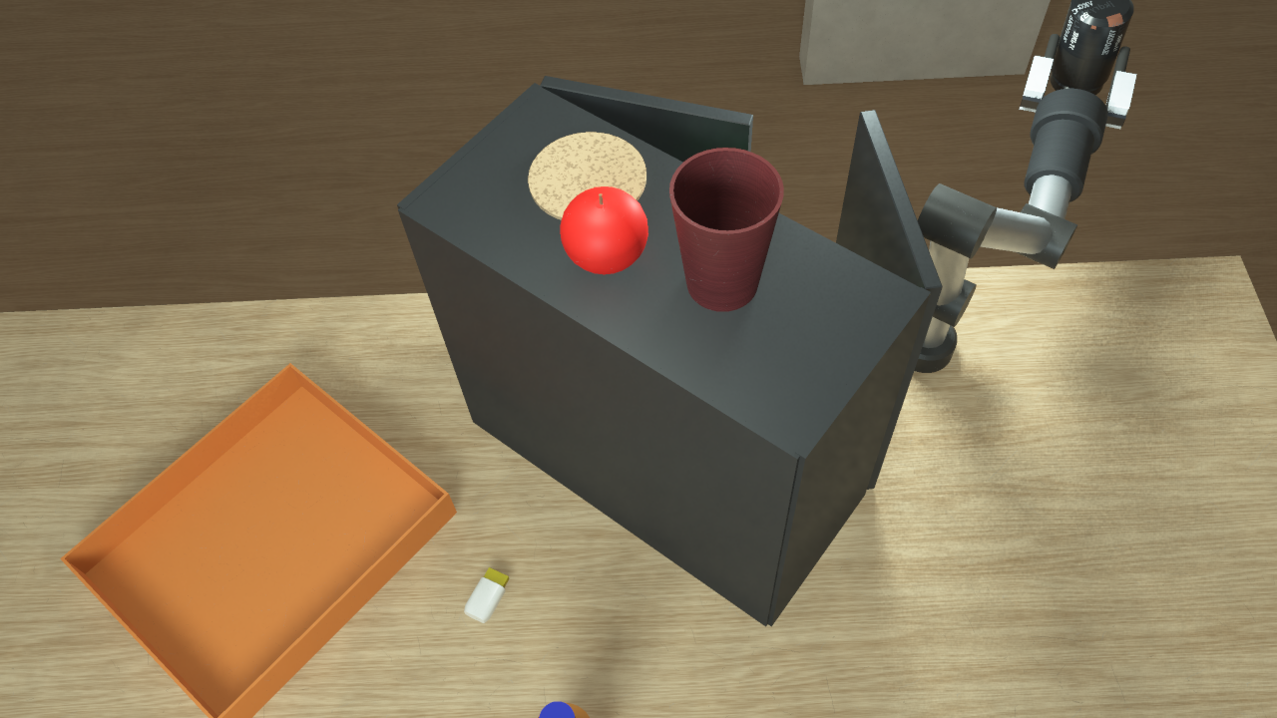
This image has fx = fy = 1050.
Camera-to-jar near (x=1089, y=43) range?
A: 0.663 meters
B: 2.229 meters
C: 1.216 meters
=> C
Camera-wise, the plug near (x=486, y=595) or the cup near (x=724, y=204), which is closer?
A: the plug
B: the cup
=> B
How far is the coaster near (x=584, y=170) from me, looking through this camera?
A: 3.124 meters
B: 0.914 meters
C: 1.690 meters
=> B
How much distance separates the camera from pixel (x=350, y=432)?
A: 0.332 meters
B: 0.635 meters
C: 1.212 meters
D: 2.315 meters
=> C
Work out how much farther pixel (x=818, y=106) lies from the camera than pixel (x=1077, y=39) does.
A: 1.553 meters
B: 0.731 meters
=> A
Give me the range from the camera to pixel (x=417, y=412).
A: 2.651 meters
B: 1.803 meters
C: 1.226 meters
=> C
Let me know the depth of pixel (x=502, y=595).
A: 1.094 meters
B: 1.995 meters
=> A
